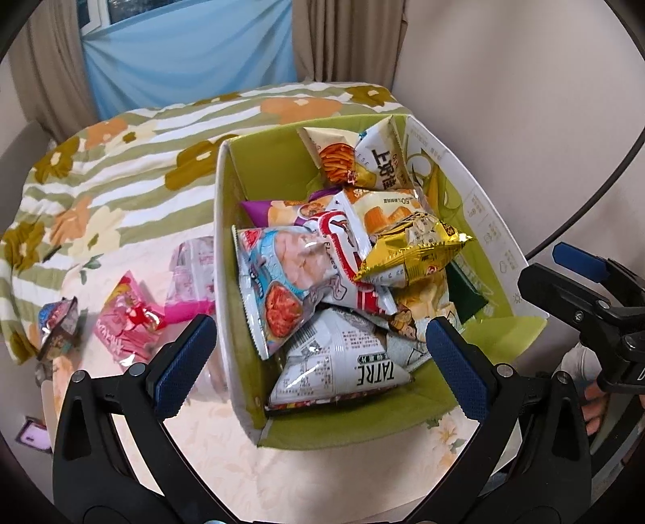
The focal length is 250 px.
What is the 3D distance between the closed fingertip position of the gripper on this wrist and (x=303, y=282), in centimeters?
4.0

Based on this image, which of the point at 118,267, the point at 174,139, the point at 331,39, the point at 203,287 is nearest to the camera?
the point at 203,287

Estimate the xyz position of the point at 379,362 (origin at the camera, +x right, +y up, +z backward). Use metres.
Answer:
(0.043, -0.087, -0.170)

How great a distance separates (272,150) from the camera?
282 mm

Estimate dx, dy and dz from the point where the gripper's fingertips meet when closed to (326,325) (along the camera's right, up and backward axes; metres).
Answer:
(0.003, -0.026, -0.056)

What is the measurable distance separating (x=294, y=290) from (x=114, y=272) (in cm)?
33.8

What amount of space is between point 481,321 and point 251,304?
232mm

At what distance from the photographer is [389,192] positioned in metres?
0.278

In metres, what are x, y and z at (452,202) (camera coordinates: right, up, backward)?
(0.147, 0.050, -0.252)

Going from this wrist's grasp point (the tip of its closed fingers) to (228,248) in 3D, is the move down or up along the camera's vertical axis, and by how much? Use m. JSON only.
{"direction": "up", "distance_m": 0.033}

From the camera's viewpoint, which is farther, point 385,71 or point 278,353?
point 385,71

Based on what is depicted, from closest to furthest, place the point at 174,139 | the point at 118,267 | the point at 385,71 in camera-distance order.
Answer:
the point at 118,267 < the point at 174,139 < the point at 385,71

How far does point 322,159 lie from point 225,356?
228mm

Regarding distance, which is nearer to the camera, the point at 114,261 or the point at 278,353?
the point at 278,353

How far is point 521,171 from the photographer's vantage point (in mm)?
581

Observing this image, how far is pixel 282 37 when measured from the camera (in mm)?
978

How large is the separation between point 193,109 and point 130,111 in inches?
16.68

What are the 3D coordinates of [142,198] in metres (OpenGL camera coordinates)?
(-0.560, 0.152, -0.615)

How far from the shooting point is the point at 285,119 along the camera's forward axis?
0.784 metres

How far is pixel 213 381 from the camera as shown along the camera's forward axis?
0.681 feet

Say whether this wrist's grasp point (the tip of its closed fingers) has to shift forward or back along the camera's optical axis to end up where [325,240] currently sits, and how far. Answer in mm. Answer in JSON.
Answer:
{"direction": "forward", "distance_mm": 43}

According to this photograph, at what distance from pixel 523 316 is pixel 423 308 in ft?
0.332

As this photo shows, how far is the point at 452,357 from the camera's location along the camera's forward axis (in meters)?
0.082

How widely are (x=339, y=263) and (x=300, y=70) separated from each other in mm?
1363

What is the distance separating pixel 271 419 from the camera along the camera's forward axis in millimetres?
144

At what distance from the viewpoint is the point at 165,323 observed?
22.7 centimetres

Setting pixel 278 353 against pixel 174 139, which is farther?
pixel 174 139
